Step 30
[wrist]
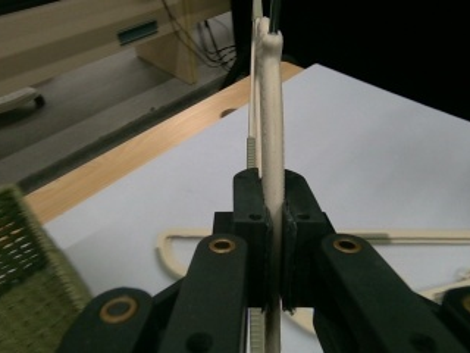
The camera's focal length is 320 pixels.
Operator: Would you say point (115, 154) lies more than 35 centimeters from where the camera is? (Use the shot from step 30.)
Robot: Yes.
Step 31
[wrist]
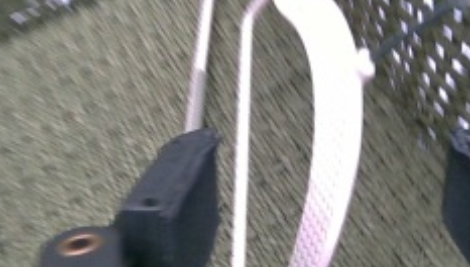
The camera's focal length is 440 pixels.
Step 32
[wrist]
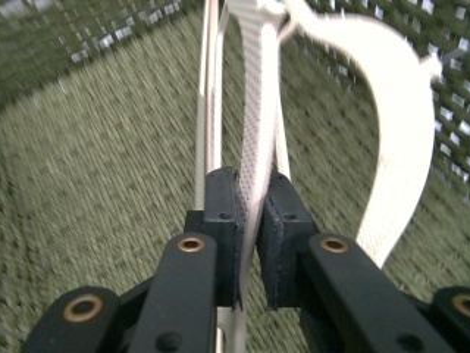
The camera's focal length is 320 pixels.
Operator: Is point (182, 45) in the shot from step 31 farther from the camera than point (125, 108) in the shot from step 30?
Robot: No.
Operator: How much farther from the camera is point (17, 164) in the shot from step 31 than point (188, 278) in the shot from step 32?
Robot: 19.8 centimeters.
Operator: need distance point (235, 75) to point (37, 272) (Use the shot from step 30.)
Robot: Roughly 144.4 centimeters.
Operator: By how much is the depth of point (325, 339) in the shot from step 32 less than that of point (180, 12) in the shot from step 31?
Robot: 22.9 centimeters.
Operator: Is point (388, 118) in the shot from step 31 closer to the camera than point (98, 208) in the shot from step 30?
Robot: Yes.
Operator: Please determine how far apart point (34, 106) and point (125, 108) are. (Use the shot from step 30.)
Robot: Roughly 50.9 centimeters.
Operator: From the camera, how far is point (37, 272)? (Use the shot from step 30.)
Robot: Roughly 36.6 centimeters.
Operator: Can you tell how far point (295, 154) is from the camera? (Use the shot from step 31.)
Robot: Roughly 23.4 centimeters.
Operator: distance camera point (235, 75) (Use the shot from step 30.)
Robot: Roughly 164.4 centimeters.
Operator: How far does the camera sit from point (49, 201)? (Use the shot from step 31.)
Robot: Roughly 24.5 centimeters.
